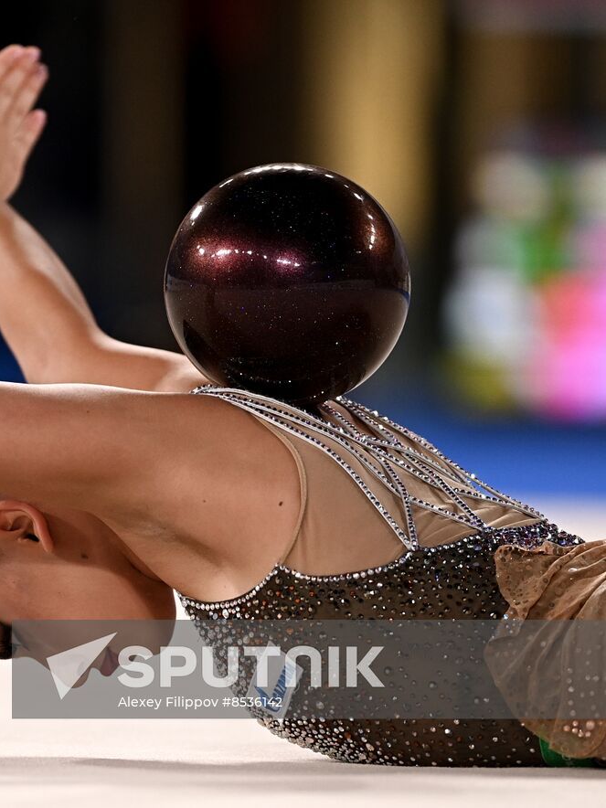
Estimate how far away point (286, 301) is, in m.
6.898
